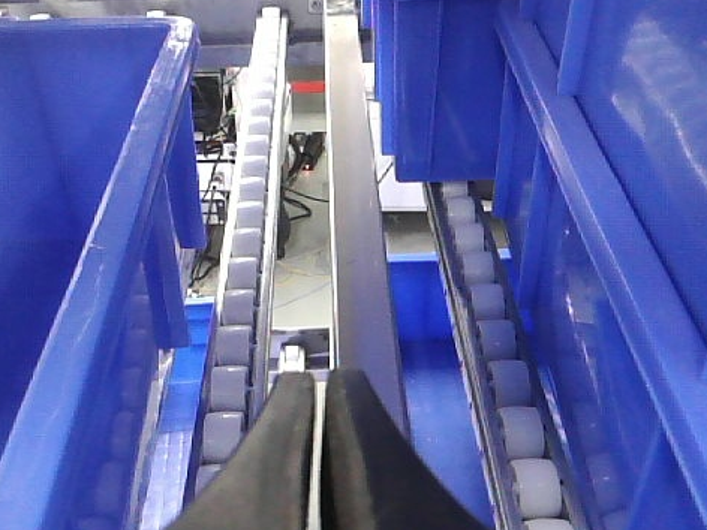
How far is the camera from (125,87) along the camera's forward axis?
0.489 meters

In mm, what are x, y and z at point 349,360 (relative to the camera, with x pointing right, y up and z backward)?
(-2, -57, -444)

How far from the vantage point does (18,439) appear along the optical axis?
0.722 feet

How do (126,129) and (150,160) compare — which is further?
(126,129)

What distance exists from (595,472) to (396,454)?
32.6 cm

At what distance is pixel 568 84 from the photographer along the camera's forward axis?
1.277 feet

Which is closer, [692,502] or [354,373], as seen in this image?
[354,373]

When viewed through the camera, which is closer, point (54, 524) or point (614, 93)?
point (54, 524)

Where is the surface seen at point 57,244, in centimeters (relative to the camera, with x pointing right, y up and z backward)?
(-22.4, 1.5, -55.7)

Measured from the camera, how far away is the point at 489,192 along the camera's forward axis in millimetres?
654

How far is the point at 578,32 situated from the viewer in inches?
14.53

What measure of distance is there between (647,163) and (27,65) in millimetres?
383

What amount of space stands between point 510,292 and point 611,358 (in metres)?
0.184

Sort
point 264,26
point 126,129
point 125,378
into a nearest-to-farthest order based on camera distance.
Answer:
1. point 125,378
2. point 126,129
3. point 264,26

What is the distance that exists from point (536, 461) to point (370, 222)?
8.37 inches

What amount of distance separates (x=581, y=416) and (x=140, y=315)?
0.772ft

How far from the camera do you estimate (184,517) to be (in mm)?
78

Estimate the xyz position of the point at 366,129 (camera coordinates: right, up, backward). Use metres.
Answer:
(0.012, 0.123, -0.668)

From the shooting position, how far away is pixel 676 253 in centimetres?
28.2

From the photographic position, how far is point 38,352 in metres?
0.469

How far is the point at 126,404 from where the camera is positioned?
1.101 feet

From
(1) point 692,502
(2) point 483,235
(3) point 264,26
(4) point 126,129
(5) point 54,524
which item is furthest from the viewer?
(3) point 264,26

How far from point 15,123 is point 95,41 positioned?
0.087m
